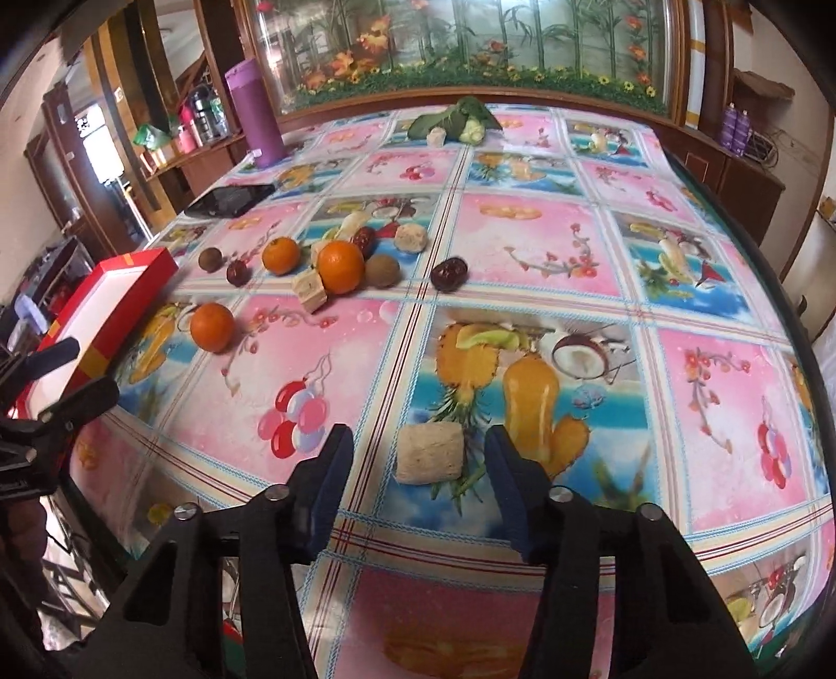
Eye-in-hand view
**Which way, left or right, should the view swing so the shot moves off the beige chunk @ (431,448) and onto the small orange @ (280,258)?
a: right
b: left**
b

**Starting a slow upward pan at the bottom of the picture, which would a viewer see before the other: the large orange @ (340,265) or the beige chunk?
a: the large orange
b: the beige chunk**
b

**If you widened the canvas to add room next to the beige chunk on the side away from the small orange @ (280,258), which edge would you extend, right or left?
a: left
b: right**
b

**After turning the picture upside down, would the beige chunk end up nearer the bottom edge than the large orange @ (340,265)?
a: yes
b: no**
b

